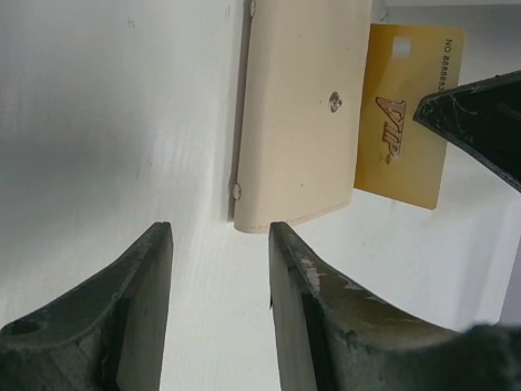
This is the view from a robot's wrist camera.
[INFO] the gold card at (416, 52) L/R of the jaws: right
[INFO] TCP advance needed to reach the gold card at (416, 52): 9.9 centimetres
